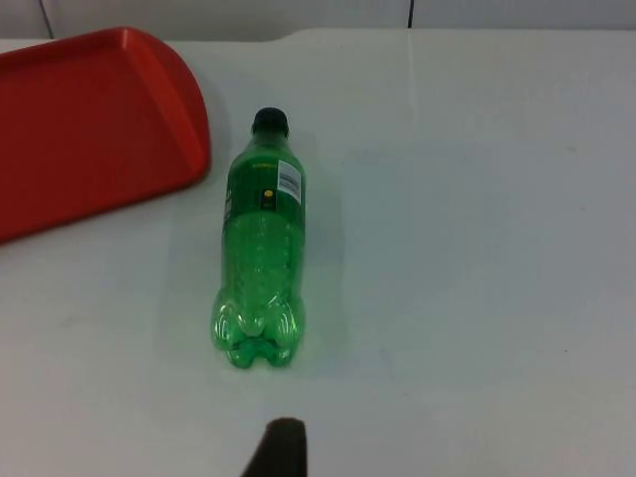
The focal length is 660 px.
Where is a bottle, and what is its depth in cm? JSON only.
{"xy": [258, 306], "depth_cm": 42.6}
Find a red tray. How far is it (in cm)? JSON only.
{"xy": [85, 125], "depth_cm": 62.1}
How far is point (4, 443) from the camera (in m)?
0.42
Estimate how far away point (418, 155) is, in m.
0.59
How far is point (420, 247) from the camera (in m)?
0.53
